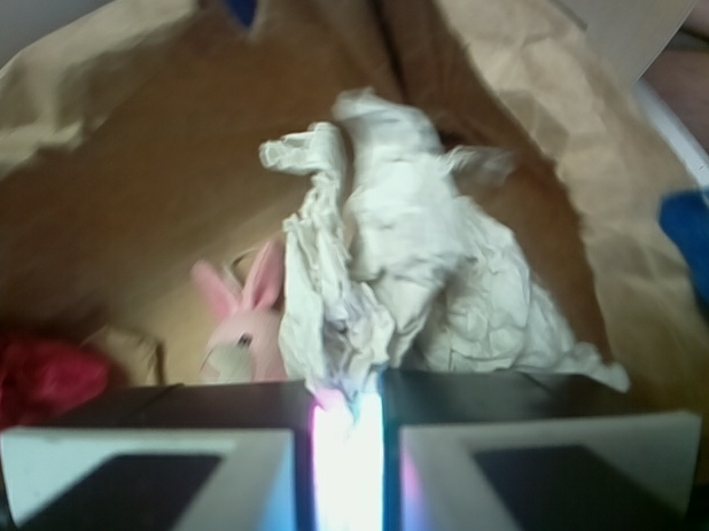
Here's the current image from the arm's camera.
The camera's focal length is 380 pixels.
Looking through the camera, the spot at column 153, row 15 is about 7.8 cm away.
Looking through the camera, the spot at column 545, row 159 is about 6.1 cm away.
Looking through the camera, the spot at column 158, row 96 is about 10.0 cm away.
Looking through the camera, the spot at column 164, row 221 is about 15.7 cm away.
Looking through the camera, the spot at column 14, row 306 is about 14.3 cm away.
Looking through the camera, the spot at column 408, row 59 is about 9.1 cm away.
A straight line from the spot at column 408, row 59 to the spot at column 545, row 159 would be 4.8 cm long.
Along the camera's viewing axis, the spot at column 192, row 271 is 16.4 cm out.
